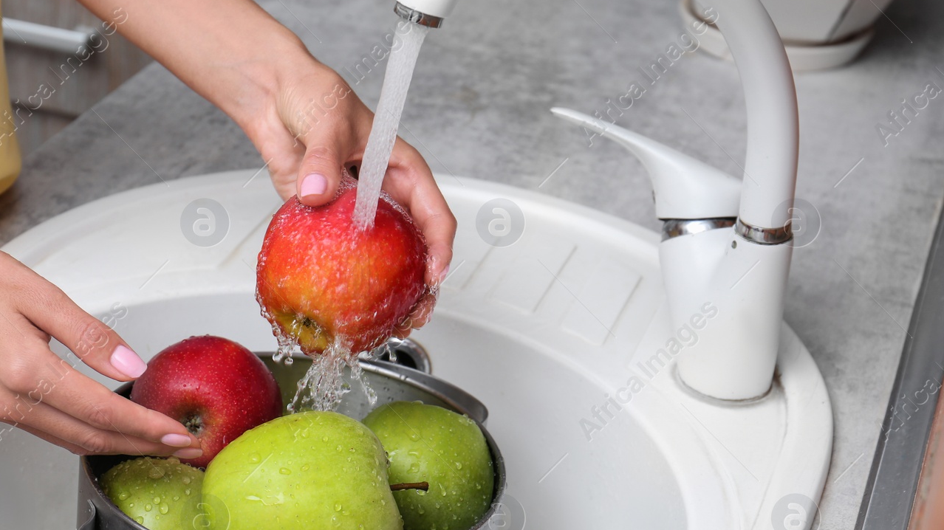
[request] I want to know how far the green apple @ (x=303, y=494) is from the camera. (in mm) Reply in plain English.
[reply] The green apple @ (x=303, y=494) is at a depth of 697mm.
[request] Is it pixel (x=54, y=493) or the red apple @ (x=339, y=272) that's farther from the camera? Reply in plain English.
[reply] Out of pixel (x=54, y=493) and the red apple @ (x=339, y=272), the one further from the camera is pixel (x=54, y=493).
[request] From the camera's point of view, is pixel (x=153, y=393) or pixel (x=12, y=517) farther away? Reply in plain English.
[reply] Seen from the camera, of pixel (x=12, y=517) and pixel (x=153, y=393) the further one is pixel (x=12, y=517).
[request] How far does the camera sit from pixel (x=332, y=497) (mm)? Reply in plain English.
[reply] The depth of pixel (x=332, y=497) is 697mm.
